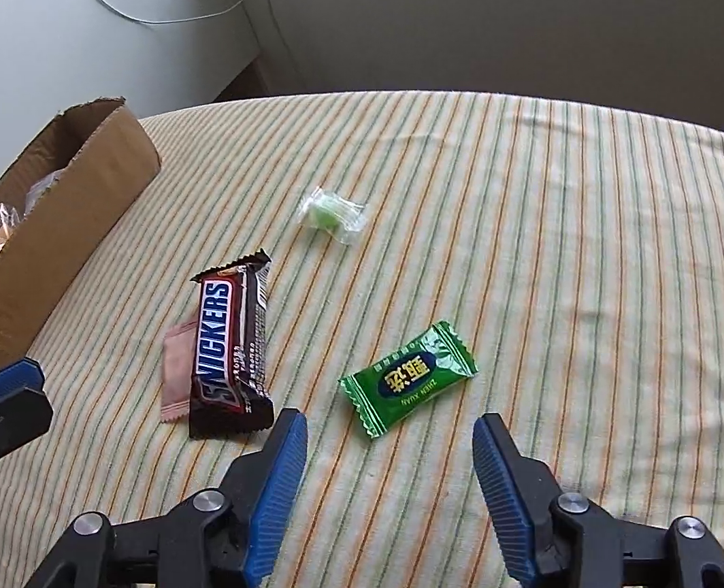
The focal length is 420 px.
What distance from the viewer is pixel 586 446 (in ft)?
0.395

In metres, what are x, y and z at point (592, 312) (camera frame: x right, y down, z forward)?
(0.089, 0.006, 0.145)

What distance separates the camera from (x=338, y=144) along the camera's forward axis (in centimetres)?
23.6

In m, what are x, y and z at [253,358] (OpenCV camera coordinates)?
(-0.042, 0.025, 0.158)

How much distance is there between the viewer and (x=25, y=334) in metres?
0.213

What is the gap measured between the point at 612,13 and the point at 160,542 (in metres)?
0.663

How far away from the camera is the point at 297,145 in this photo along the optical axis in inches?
9.68

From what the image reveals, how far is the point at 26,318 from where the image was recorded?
0.693 feet

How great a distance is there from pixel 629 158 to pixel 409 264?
13.4 cm

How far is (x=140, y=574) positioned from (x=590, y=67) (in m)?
0.686

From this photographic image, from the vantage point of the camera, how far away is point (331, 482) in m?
0.136

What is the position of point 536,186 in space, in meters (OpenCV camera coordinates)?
(0.083, -0.052, 0.185)

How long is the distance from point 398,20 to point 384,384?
0.598 m

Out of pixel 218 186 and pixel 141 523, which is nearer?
pixel 141 523

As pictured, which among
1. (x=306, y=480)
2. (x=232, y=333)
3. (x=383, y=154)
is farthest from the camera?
(x=383, y=154)

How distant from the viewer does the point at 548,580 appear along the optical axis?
0.057 metres

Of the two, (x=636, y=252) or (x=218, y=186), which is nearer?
(x=636, y=252)

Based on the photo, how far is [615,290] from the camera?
0.147m

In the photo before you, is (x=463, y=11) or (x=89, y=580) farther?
(x=463, y=11)

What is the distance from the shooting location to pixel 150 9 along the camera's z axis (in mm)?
439

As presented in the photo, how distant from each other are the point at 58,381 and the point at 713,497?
1.032 feet

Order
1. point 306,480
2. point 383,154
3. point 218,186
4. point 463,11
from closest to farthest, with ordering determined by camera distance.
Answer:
1. point 306,480
2. point 383,154
3. point 218,186
4. point 463,11

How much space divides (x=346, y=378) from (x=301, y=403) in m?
0.021
